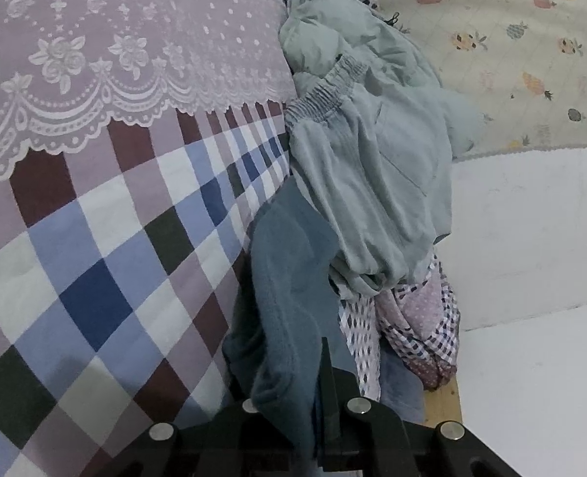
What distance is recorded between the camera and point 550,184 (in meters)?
1.058

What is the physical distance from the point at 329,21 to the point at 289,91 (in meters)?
0.237

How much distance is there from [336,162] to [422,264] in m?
0.277

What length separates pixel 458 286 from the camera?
1445 mm

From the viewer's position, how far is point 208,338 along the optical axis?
0.139m

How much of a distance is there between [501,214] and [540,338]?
84.1 cm

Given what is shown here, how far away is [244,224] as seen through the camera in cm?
22.0

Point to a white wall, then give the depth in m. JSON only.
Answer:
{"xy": [552, 233], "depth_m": 1.157}

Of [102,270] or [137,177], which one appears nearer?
[102,270]

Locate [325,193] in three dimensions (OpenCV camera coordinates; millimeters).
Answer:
(41, -59, 385)

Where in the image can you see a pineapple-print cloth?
(528, 28)

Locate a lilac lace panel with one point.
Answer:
(89,28)

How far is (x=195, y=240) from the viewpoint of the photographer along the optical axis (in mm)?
145

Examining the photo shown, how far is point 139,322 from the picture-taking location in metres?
0.104

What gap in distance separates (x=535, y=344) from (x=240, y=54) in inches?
76.41

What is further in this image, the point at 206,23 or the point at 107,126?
the point at 206,23

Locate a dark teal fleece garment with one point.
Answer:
(289, 291)

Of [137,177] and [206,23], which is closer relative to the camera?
[137,177]

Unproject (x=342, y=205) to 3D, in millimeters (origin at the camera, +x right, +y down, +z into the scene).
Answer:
(64, -44, 389)

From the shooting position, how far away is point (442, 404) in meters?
1.153

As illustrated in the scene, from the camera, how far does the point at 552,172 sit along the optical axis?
1.029 meters
